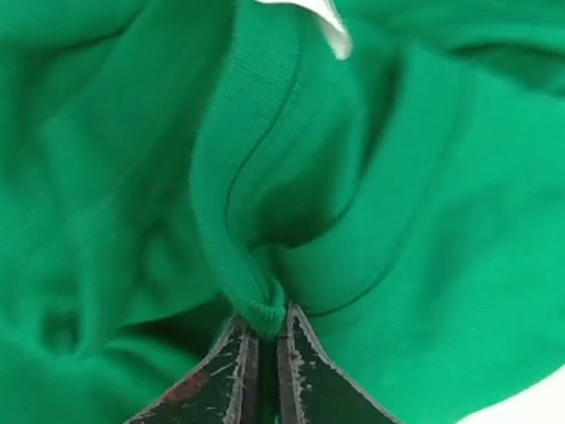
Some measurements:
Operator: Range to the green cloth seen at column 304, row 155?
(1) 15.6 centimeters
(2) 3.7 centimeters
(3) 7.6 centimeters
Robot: (1) 15.6 centimeters
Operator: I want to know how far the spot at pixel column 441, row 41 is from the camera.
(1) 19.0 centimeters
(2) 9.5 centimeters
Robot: (1) 19.0 centimeters
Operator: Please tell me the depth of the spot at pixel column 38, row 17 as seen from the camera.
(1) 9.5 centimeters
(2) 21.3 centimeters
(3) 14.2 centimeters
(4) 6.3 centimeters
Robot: (3) 14.2 centimeters
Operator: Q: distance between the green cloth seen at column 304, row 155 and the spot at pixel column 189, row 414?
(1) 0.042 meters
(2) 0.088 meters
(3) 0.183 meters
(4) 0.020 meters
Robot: (2) 0.088 meters
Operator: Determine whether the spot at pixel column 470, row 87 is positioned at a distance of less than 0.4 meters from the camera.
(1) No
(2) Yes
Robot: (2) Yes
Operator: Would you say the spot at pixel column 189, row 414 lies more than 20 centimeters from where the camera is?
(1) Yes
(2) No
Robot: (2) No
